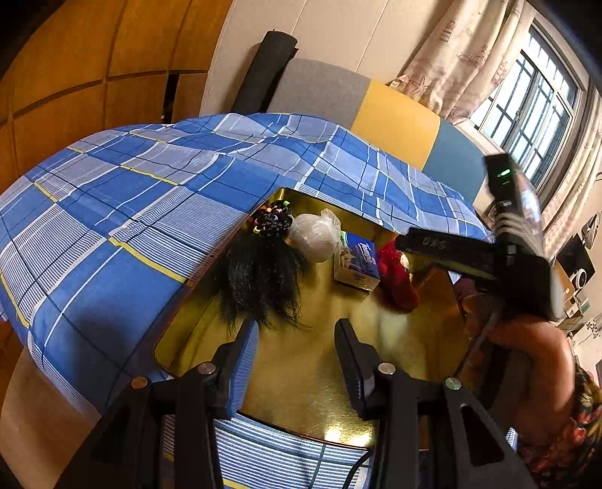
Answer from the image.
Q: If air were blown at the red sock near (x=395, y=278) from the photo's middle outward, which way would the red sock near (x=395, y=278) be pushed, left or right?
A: right
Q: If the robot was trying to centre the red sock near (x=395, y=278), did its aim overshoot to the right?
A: no
